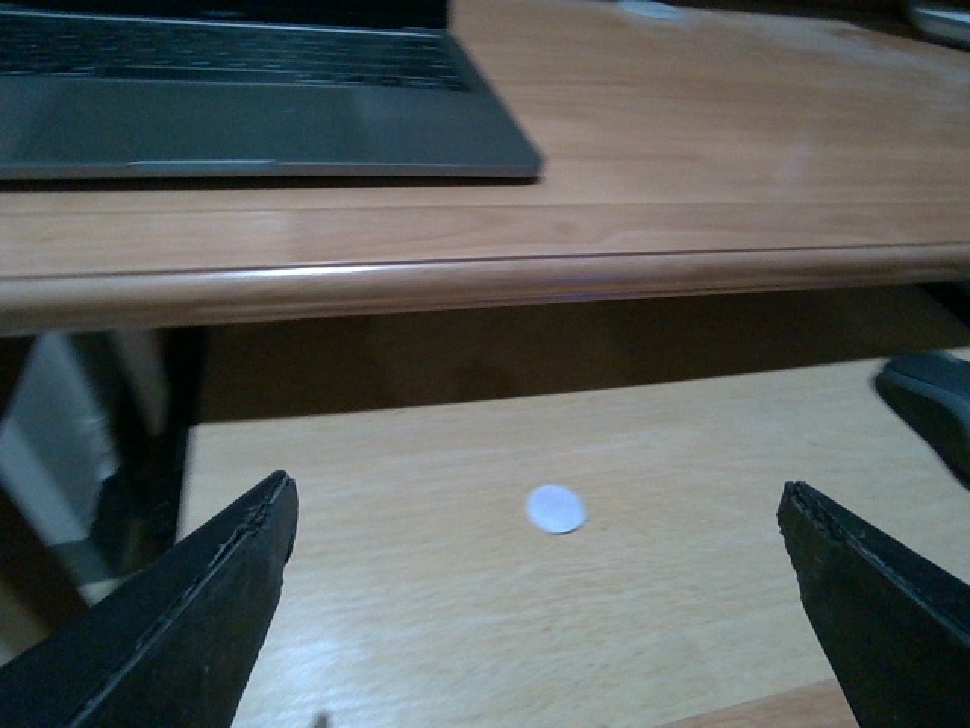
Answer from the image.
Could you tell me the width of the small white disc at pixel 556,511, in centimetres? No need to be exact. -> Approximately 3 cm.
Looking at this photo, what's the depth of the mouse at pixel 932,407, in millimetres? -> Its depth is about 326 mm.
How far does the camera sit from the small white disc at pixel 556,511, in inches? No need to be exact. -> The small white disc at pixel 556,511 sits about 10 in away.
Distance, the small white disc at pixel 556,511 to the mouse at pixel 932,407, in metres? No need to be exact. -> It comes to 0.23 m.
